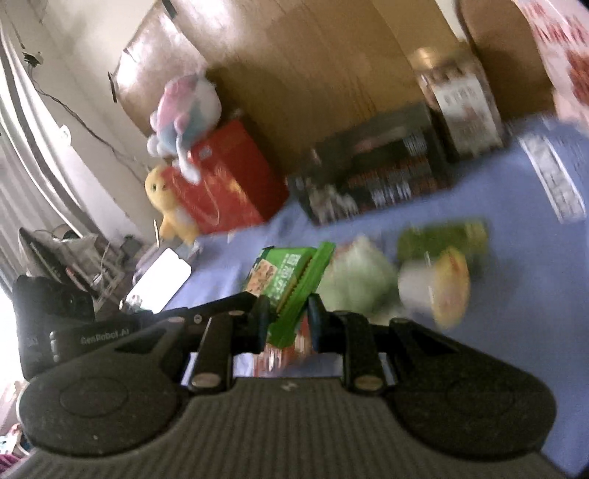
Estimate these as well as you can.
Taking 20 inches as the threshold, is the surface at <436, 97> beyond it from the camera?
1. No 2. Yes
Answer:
1.
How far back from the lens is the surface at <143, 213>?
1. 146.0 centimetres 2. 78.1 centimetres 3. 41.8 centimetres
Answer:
2.
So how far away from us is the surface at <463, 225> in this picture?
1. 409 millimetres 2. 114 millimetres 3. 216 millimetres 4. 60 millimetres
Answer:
3.
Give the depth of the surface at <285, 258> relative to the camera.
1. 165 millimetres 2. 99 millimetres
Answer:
1.
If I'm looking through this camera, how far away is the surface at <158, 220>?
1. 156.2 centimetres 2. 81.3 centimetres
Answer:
2.
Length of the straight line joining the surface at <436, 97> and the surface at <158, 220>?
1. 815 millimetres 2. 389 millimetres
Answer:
1.
